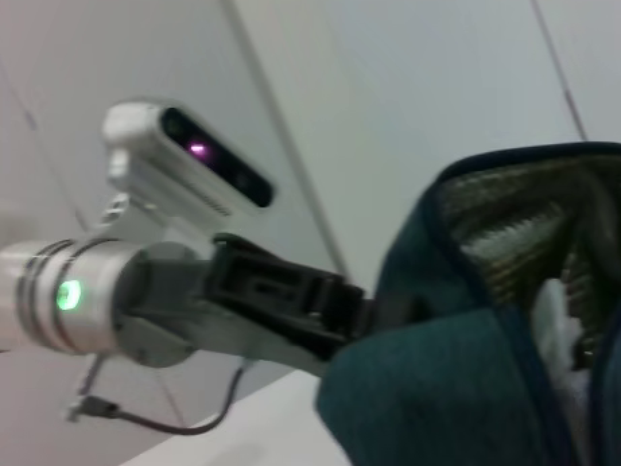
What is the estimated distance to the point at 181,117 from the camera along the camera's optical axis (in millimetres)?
412

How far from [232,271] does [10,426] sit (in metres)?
1.354

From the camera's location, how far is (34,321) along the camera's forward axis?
420 millimetres

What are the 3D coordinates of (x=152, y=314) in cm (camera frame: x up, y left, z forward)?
(-3.7, 7.1, 37.4)

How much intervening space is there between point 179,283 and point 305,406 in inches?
11.46

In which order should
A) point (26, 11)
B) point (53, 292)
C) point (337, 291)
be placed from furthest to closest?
point (26, 11), point (53, 292), point (337, 291)

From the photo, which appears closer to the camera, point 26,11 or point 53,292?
point 53,292

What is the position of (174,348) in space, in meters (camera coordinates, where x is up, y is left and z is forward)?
(-0.054, 0.064, 0.390)

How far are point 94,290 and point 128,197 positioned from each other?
0.189 ft

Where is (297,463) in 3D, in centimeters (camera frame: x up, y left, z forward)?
(-15.6, 0.9, 55.0)

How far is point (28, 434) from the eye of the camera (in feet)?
5.035

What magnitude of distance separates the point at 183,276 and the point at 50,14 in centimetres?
122.3

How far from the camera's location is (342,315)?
0.982ft

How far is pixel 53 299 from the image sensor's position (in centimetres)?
41.0

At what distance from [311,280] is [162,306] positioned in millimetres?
95

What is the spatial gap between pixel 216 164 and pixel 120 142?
1.85 inches

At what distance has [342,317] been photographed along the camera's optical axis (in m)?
0.299

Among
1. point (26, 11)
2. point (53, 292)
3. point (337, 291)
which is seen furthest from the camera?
point (26, 11)

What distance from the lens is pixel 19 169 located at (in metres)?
1.477

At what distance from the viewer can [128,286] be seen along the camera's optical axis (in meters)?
0.387

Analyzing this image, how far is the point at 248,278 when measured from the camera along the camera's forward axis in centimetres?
31.5

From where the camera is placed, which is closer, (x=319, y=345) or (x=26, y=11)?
(x=319, y=345)
